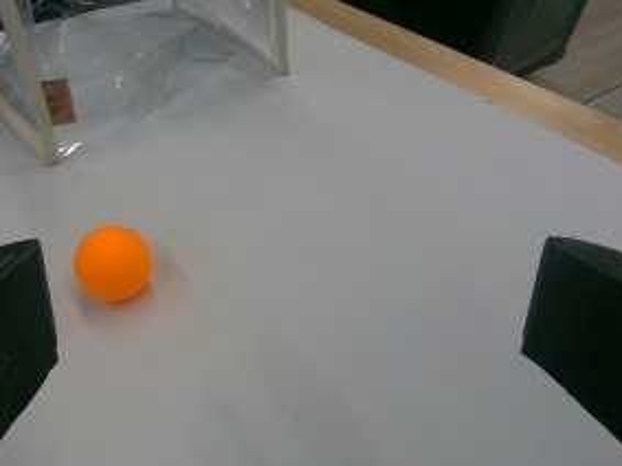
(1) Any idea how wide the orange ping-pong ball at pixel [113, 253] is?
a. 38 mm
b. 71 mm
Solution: a.
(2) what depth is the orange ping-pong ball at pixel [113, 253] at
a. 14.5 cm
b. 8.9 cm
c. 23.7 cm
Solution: c.
